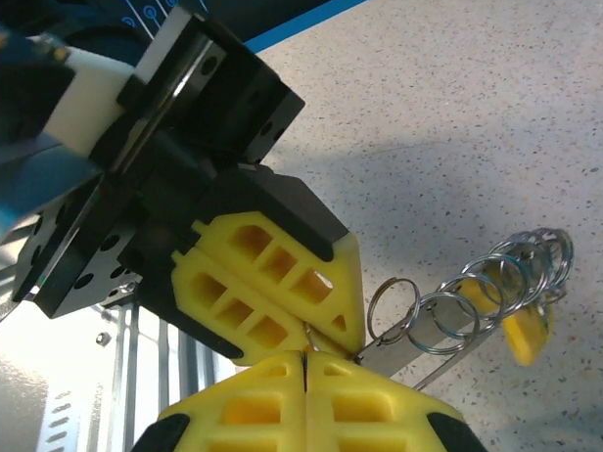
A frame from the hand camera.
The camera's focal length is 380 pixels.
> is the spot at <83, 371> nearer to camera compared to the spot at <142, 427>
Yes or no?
No.
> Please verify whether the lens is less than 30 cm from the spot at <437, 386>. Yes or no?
Yes.
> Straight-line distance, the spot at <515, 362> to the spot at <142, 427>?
Around 25.9 cm.
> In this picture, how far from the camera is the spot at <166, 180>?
Around 10.5 cm.
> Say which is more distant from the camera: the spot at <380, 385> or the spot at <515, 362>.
The spot at <515, 362>.
